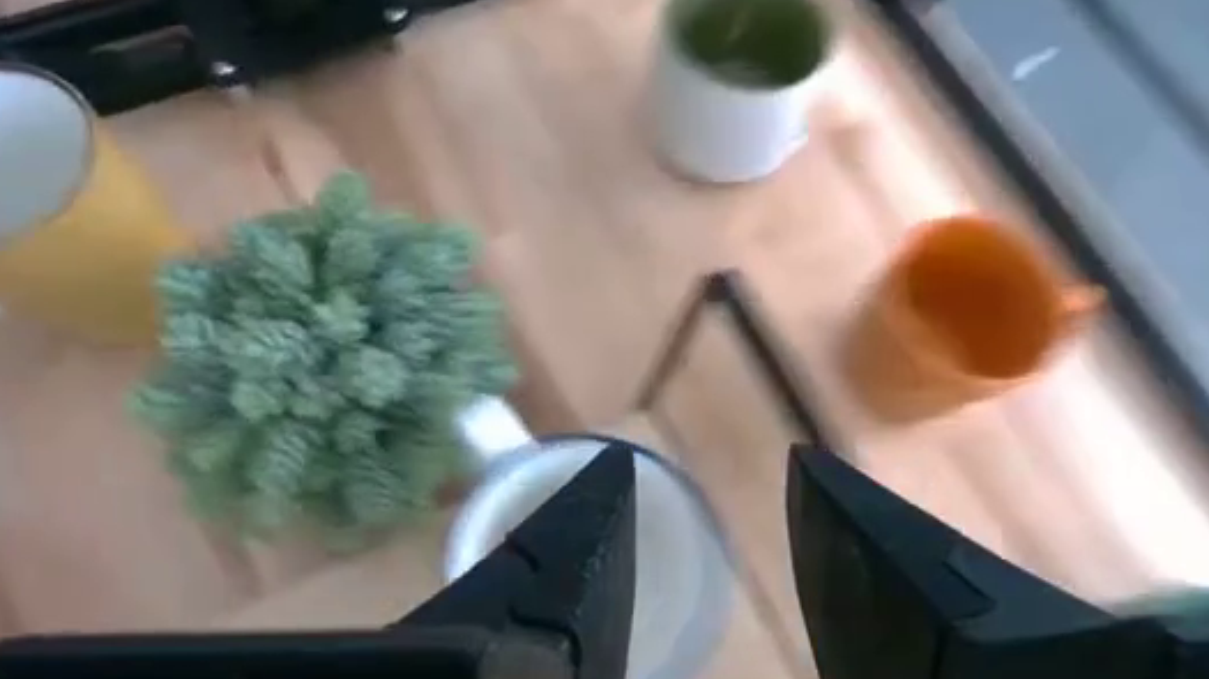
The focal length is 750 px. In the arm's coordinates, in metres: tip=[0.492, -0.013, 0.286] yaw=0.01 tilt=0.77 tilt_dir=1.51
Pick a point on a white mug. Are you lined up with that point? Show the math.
White mug: pixel (675, 562)
Where the gripper would land if lowered vertically: (630, 609)
Error right in the image ~ 0.008 m
Error up in the image ~ 0.004 m
Image right, in the arm's axes = (cos(yaw), sin(yaw)) = (cos(0.01), sin(0.01)) = (1.000, 0.010)
Image up, in the arm's axes = (-sin(yaw), cos(yaw)) = (-0.010, 1.000)
Move = error right * image right + error up * image up = 0.008 * (1.000, 0.010) + 0.004 * (-0.010, 1.000) = (0.008, 0.004) m
Goal = tip + move = (0.492, -0.013) + (0.008, 0.004) = (0.500, -0.009) m
Length of the move = sqrt(0.008**2 + 0.004**2) = 0.009 m
Lined up (within 0.02 m)? 0.009 < 0.02, so yes
